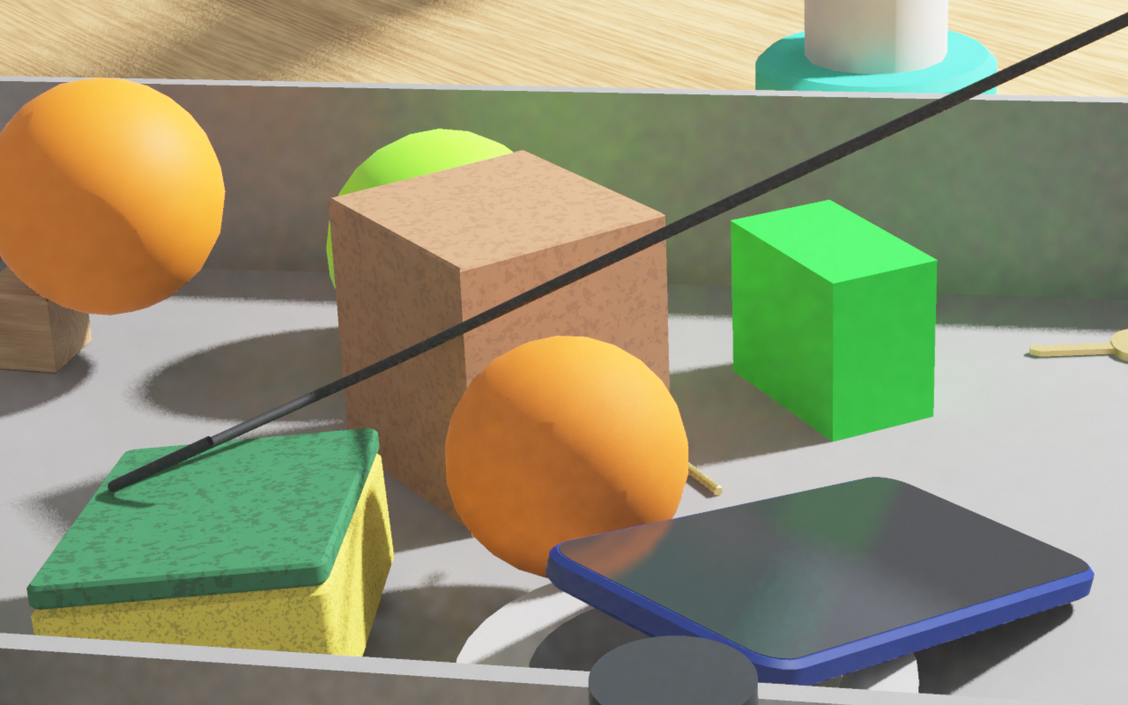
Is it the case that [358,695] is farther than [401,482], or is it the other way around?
[401,482]

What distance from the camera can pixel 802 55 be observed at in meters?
1.029

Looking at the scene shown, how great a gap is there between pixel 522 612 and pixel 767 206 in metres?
0.285

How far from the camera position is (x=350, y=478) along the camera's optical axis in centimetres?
63.4

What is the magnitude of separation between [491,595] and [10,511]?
0.525 ft

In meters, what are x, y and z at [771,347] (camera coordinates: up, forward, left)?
(0.002, 0.781, -0.067)

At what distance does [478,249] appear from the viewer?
689 mm

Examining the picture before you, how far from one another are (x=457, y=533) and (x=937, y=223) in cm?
23.7

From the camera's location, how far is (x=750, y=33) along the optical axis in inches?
46.70

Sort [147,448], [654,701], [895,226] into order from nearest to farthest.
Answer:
[654,701]
[147,448]
[895,226]

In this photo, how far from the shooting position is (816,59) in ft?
3.326

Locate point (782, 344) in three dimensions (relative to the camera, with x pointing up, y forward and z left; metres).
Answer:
(0.003, 0.774, -0.069)

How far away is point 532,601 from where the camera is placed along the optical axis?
62.3cm

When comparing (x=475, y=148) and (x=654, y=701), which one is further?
(x=475, y=148)

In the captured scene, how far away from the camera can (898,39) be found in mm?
994

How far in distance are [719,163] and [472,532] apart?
0.258 m

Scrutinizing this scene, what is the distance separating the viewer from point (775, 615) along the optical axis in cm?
57.0

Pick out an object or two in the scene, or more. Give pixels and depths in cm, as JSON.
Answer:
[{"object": "sponge", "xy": [229, 549], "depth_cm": 58.8}]
